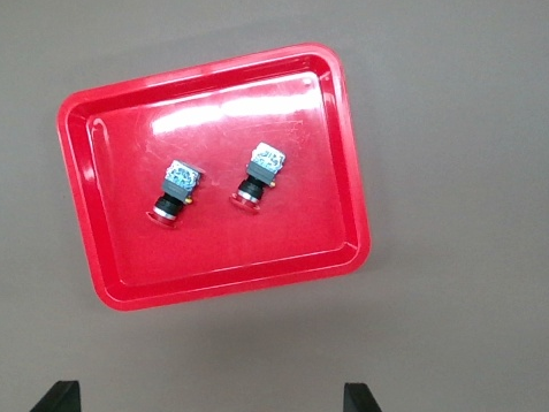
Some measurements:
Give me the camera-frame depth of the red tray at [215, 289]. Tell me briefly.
About 522 millimeters from the camera.

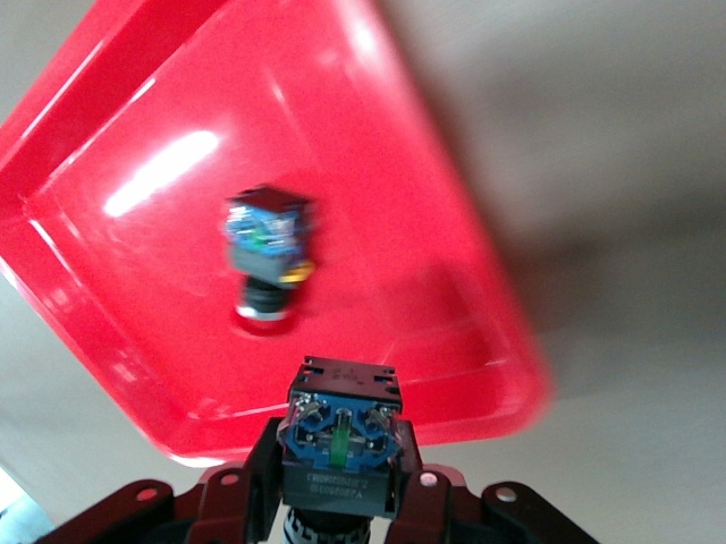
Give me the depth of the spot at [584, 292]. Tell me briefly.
About 204 millimeters from the camera.

